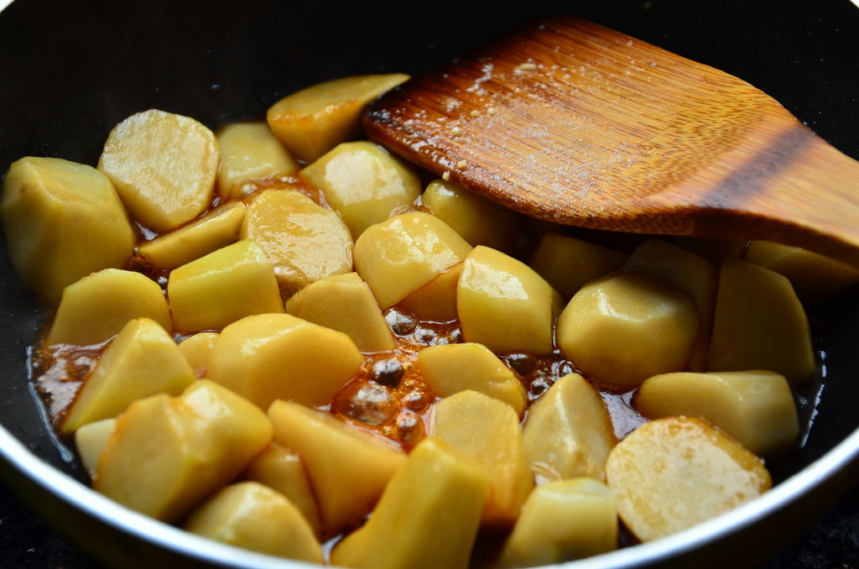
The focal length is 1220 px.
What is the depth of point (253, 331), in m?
0.320
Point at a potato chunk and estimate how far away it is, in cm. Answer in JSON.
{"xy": [179, 450], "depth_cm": 27.5}
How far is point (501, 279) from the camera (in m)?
0.346
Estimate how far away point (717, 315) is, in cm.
33.9
